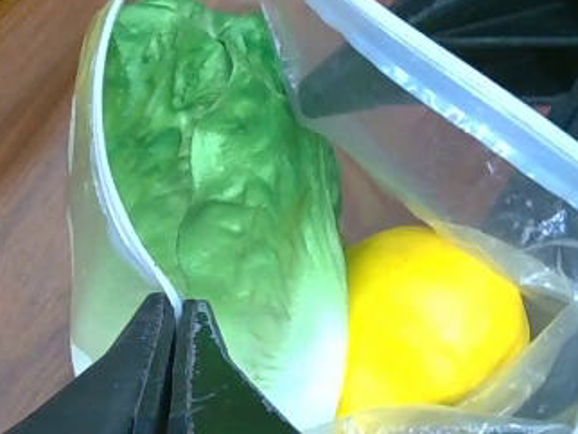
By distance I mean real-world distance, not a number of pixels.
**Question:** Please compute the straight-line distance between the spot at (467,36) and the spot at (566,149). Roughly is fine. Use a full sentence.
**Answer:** The estimated distance from the spot at (566,149) to the spot at (467,36) is 2 inches.

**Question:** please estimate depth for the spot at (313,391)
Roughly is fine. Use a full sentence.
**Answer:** The spot at (313,391) lies at roughly 8 inches from the camera.

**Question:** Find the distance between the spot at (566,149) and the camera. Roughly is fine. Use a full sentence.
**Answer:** In this image, the depth of the spot at (566,149) is roughly 6 inches.

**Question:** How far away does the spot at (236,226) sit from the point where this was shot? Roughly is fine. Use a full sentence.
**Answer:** The estimated depth of the spot at (236,226) from the camera is 7 inches.

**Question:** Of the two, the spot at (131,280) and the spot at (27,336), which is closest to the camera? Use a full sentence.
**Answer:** For the spot at (131,280) versus the spot at (27,336), closer to the camera is the spot at (131,280).

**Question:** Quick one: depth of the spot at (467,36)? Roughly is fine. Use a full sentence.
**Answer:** The picture puts the spot at (467,36) at a depth of 7 inches.

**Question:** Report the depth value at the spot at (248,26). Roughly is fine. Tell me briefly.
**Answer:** The spot at (248,26) sits 8 inches from the camera.

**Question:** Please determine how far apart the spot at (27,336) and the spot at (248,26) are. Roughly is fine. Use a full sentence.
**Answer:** A string stretched from the spot at (27,336) to the spot at (248,26) would measure 9 inches.

